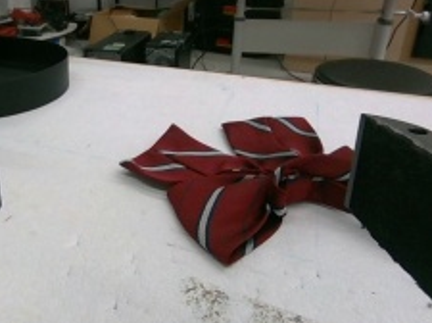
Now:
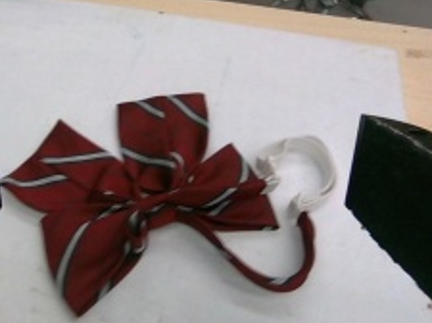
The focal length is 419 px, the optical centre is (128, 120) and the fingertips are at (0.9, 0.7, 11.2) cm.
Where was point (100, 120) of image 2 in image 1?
[208, 132]
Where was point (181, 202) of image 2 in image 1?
[315, 173]
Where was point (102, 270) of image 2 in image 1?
[245, 226]
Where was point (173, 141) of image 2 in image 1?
[287, 143]
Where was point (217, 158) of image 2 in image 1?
[337, 153]
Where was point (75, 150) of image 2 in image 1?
[191, 147]
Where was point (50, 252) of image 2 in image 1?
[183, 215]
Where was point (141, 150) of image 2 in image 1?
[254, 151]
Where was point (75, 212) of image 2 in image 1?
[206, 182]
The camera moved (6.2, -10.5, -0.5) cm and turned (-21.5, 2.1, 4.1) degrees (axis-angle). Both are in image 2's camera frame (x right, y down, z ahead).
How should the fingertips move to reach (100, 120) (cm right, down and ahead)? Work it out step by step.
In image 1: (208, 132)
Lens distortion: small
Corrected for the turn = (208, 132) rotated by (21.5, -2.1, -4.1) degrees = (191, -37)
Parallax in y = -37 − 120 = -157 px
Pixels from centre = -37 − 120 = -157 px
Depth = (focal length × move down − pixels from centre × move ahead) / parallax = (419 × (-10.5) − (-157) × (-0.5)) / (-157) = (-4399.5 − 78.5) / (-157) = -4478 / (-157) = 28.5 cm
Right of the camera = (x − centre x) × depth / focal length = (100 − 128) × 28.5 / 419 = -1.9 cm
Down from the camera = (y − centre y) × depth / focal length = (120 − 120) × 28.5 / 419 = 0.0 cm
Offset = (right, down, depth) − fingertips = (-1.9, 0.0, 28.5) − (0.9, 0.7, 11.2) = (-2.8, -0.7, 17.3) cm
Would closing now pinch that exact spot? no
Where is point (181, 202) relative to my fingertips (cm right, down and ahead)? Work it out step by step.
In image 1: (315, 173)
Lens distortion: small
Corrected for the turn = (315, 173) rotated by (21.5, -2.1, -4.1) degrees = (300, 0)
Parallax in y = 0 − 202 = -202 px
Pixels from centre = 0 − 120 = -120 px
Depth = (focal length × move down − pixels from centre × move ahead) / parallax = (419 × (-10.5) − (-120) × (-0.5)) / (-202) = (-4399.5 − 60) / (-202) = -4459.5 / (-202) = 22.1 cm
Right of the camera = (x − centre x) × depth / focal length = (181 − 128) × 22.1 / 419 = 2.8 cm
Down from the camera = (y − centre y) × depth / focal length = (202 − 120) × 22.1 / 419 = 4.3 cm
Offset = (right, down, depth) − fingertips = (2.8, 4.3, 22.1) − (0.9, 0.7, 11.2) = (1.9, 3.6, 10.9) cm
Would closing now pinch that exact spot? no
